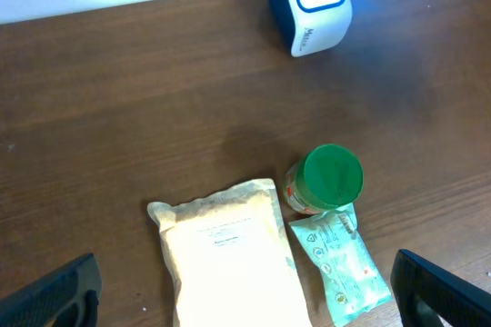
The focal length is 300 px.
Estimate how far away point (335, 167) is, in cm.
30.3
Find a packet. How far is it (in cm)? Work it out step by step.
Pixel: (225, 246)
Opposite edges: (173, 277), (290, 251)
Apparent span = sqrt((290 - 173)^2 + (277 - 251)^2) = 120 px
True span: about 13.3 cm
Distance = focal length * true span / apparent span = 300 * 13.3 / 120 = 33.2 cm
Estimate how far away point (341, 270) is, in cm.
32.4
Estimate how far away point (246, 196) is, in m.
0.35
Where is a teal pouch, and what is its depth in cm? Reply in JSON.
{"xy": [357, 291], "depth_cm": 32.1}
